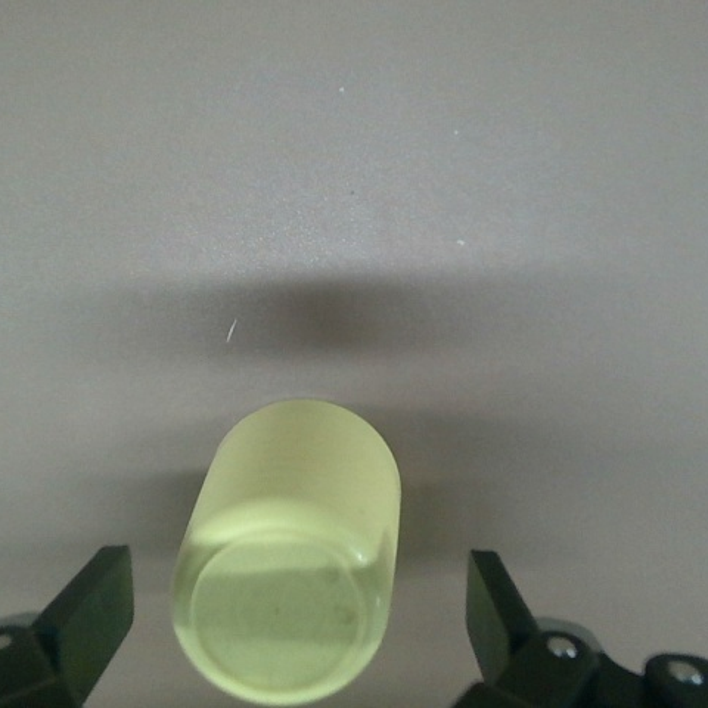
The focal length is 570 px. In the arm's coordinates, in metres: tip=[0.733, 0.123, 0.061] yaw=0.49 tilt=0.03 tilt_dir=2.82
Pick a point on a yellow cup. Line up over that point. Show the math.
Yellow cup: pixel (285, 568)
Spot straight below the gripper: (305, 564)
Error right in the image ≈ -0.003 m
Error up in the image ≈ 0.009 m
Image right, in the arm's axes = (cos(yaw), sin(yaw)) = (cos(0.49), sin(0.49)) = (0.882, 0.471)
Image up, in the arm's axes = (-sin(yaw), cos(yaw)) = (-0.471, 0.882)
Move = error right × image right + error up × image up = -0.003 × (0.882, 0.471) + 0.009 × (-0.471, 0.882) = (-0.007, 0.007) m
New position = tip + move = (0.733, 0.123) + (-0.007, 0.007) = (0.726, 0.130) m
Length of the move = √((-0.007)² + 0.007²) = 0.010 m
Lined up before the move (within 0.02 m)? 0.010 < 0.02, so yes
